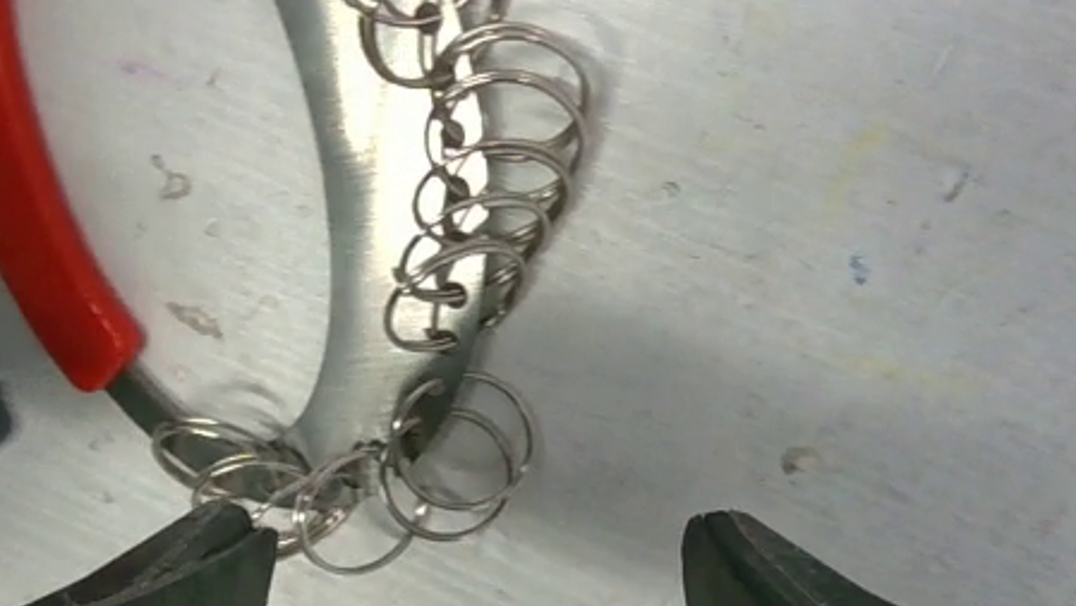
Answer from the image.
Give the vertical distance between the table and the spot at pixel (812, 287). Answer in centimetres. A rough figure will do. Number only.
0
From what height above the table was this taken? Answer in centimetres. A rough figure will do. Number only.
15
